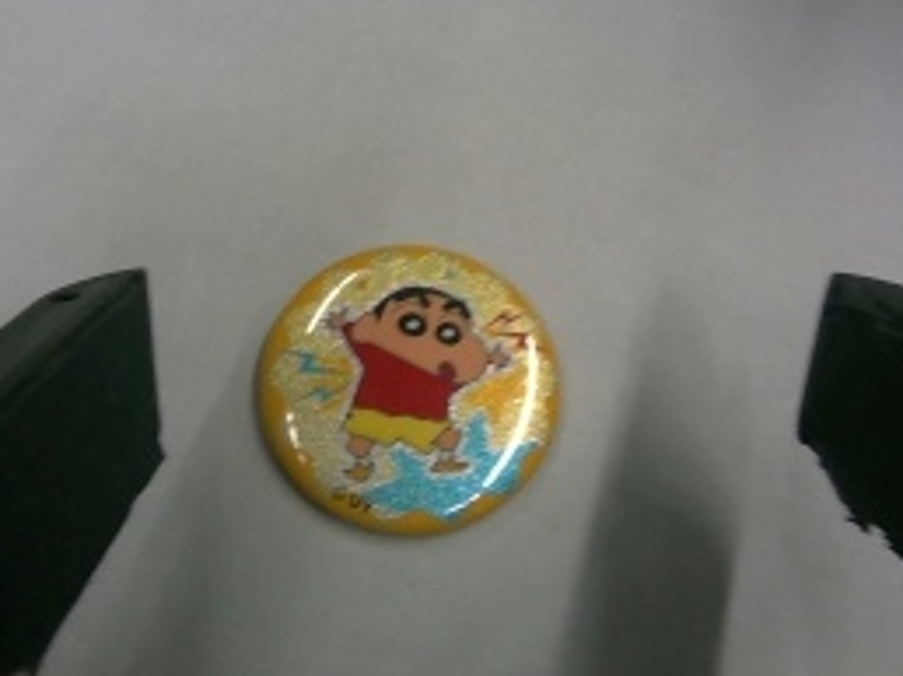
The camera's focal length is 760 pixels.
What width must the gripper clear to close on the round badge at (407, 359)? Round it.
About 4 cm across.
